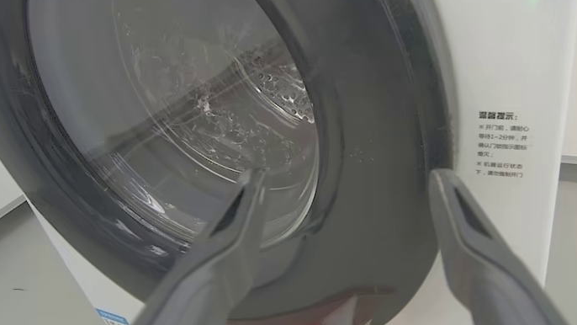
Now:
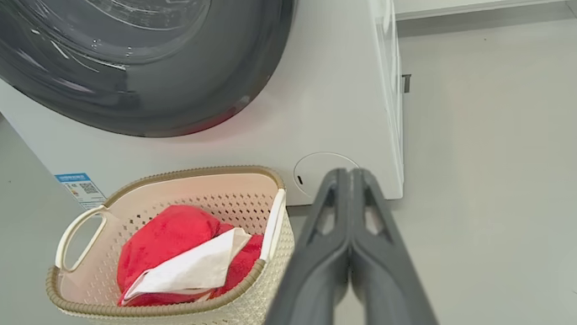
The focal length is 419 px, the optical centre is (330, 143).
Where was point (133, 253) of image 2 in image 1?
out of view
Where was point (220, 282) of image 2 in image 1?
out of view
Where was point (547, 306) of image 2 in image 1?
out of view
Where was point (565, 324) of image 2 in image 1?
out of view
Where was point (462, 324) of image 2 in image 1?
out of view
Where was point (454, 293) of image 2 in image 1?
out of view
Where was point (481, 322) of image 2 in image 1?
out of view
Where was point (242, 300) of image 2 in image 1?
out of view
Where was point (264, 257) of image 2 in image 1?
out of view
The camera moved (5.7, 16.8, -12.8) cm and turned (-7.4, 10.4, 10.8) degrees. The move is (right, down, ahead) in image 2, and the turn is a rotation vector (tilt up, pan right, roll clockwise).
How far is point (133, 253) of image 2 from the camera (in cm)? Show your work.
In image 1: out of view, so can't triangulate
Depth ≈ 50.0 cm
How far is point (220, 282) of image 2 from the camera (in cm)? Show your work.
In image 1: out of view, so can't triangulate
Depth ≈ 47.8 cm
